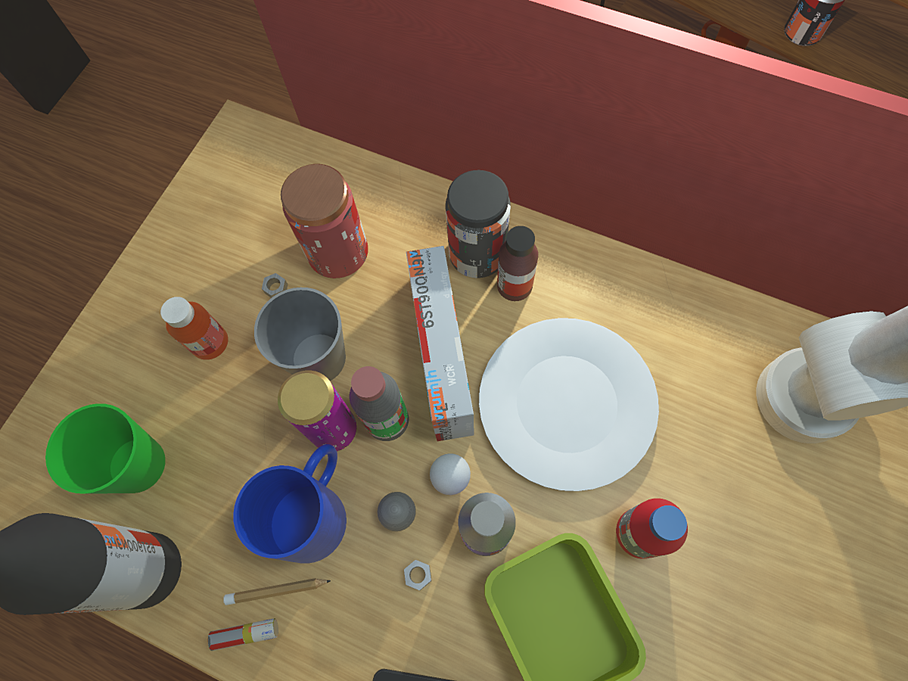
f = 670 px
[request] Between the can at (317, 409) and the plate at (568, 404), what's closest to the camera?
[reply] The can
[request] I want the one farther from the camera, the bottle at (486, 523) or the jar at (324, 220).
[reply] The jar
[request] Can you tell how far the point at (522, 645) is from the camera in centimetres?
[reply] About 65.6 cm
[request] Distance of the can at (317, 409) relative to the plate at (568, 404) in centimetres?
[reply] About 28.4 cm
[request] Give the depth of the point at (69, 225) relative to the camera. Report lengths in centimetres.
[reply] About 190.2 cm
